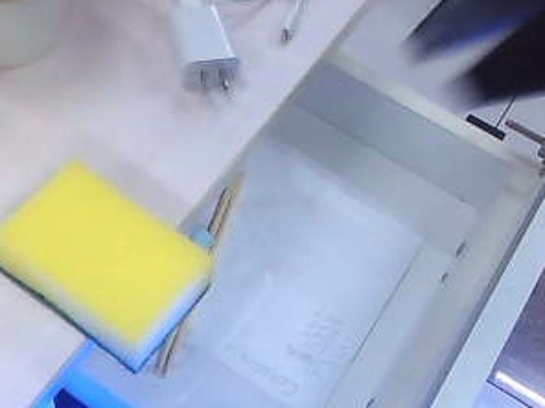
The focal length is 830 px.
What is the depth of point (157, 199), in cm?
49.6
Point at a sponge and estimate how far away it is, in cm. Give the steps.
Position in the image: (107, 263)
Endpoints: (26, 201), (180, 318)
Size in pixels = √((180 − 26)² + (318 − 201)²) = 193 px
Actual size ≈ 10.4 cm
Distance from the camera = focal length × actual size ÷ size in pixels = 830 × 10.4 ÷ 193 = 44.7 cm
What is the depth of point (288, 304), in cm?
65.9
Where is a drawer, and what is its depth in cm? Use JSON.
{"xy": [389, 239], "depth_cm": 69.8}
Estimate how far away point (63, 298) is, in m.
0.431
